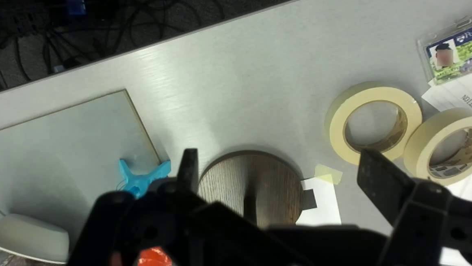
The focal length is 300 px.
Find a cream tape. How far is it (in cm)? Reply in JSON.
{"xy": [369, 92], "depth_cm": 37.4}
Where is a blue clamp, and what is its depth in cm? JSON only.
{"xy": [137, 182], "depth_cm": 41.3}
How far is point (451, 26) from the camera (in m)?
0.358
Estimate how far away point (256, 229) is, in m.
0.087
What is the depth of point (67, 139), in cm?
46.6
